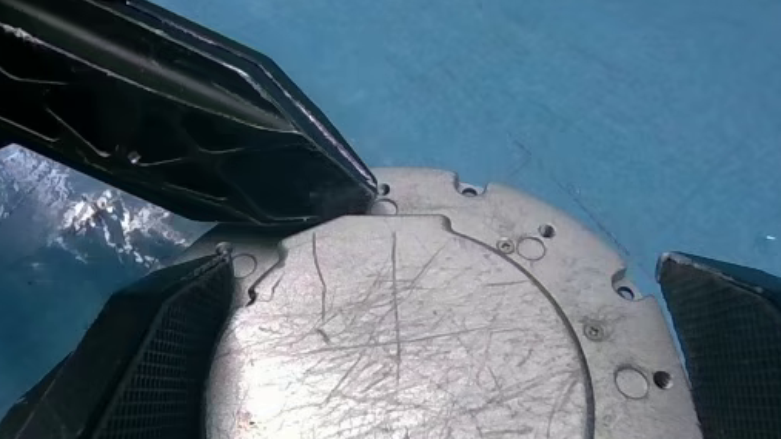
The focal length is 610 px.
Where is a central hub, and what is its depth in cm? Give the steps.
Pixel: (399, 399)
Endpoints: (207, 396), (590, 396)
Size in pixels = 590 - 207 = 383 px
Real size: about 5.4 cm
Distance = focal length * real size / size in pixels = 610 * 5.4 / 383 = 8.6 cm
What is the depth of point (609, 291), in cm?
9.7
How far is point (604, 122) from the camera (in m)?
0.176
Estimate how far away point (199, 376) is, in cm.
8.6
